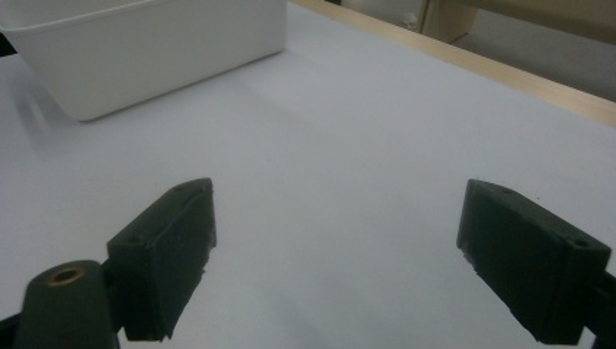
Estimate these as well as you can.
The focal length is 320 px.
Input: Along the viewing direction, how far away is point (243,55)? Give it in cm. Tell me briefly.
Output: The camera is separated from point (243,55) by 37.5 cm.
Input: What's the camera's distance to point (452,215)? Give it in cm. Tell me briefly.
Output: In camera coordinates, point (452,215) has a depth of 23.0 cm.
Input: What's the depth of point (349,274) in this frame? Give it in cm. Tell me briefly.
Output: Point (349,274) has a depth from the camera of 20.1 cm.
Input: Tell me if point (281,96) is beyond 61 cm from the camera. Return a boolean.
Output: false
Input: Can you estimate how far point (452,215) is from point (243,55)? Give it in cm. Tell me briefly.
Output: A straight line from point (243,55) to point (452,215) would be 28.8 cm long.
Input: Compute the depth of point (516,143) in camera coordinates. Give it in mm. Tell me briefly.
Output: Point (516,143) lies at roughly 285 mm from the camera.
